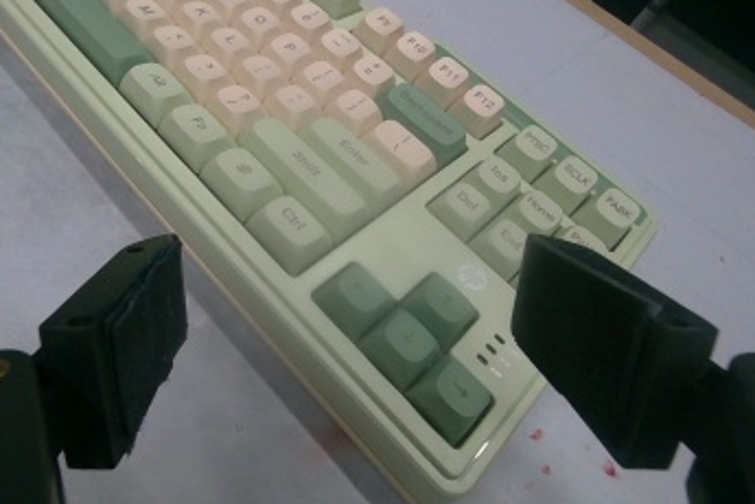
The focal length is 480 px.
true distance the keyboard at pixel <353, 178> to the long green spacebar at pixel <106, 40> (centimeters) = 10
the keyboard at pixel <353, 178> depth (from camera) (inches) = 6
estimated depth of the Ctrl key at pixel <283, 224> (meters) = 0.14
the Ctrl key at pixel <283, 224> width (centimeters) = 2
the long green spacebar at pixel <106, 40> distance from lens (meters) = 0.17
